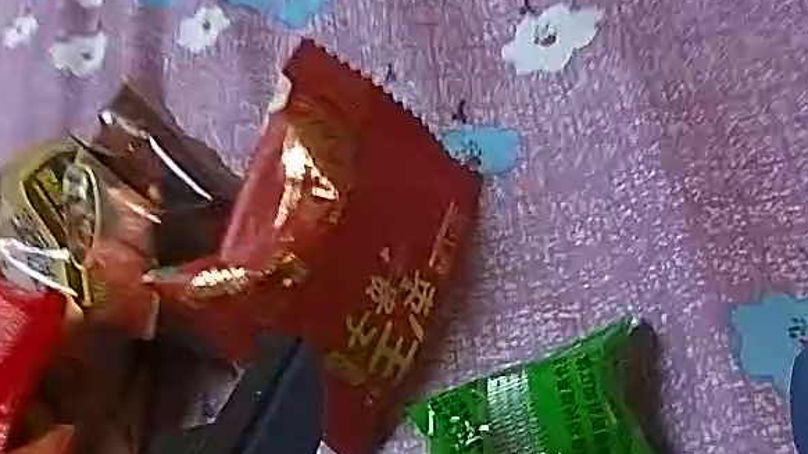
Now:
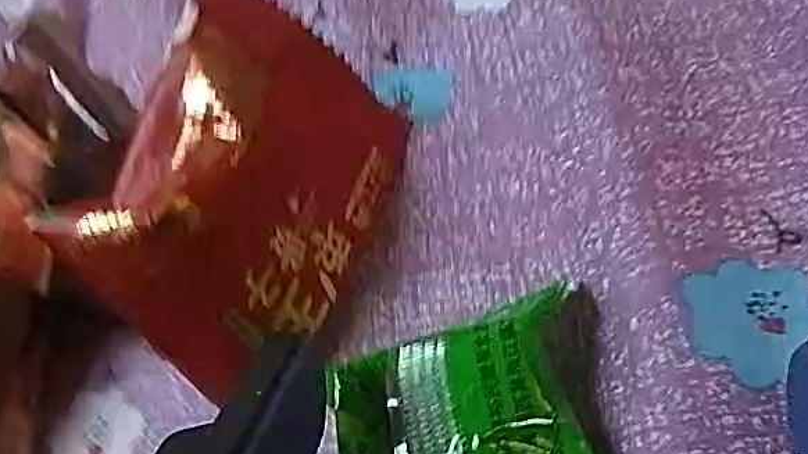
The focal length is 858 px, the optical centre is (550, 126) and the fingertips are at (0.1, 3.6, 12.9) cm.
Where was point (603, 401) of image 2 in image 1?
[666, 421]
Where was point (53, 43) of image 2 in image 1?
[148, 110]
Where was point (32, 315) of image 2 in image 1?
[131, 359]
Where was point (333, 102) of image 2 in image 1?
[413, 160]
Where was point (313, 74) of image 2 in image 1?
[394, 136]
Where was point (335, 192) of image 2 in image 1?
[420, 243]
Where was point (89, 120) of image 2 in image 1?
[190, 182]
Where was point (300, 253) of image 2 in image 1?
[392, 299]
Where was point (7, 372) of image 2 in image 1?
[108, 412]
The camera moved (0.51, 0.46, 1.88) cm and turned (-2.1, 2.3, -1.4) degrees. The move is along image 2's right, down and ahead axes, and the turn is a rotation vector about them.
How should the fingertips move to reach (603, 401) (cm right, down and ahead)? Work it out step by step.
In image 1: (666, 421)
Lens distortion: too large to triangulate
Depth ~ 12.5 cm
Right of the camera ~ 0.8 cm
Down from the camera ~ 4.2 cm
From the fingertips = (right, down, depth) - fingertips = (0.8, 4.2, 12.5) - (0.1, 3.6, 12.9) = (0.7, 0.6, -0.4) cm
Between the fingers? yes
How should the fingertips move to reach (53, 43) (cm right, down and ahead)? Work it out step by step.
In image 1: (148, 110)
Lens distortion: too large to triangulate
Depth ~ 15.0 cm
Right of the camera ~ -9.9 cm
Down from the camera ~ -1.6 cm
From the fingertips = (right, down, depth) - fingertips = (-9.9, -1.6, 15.0) - (0.1, 3.6, 12.9) = (-10.0, -5.2, 2.1) cm
Between the fingers? no
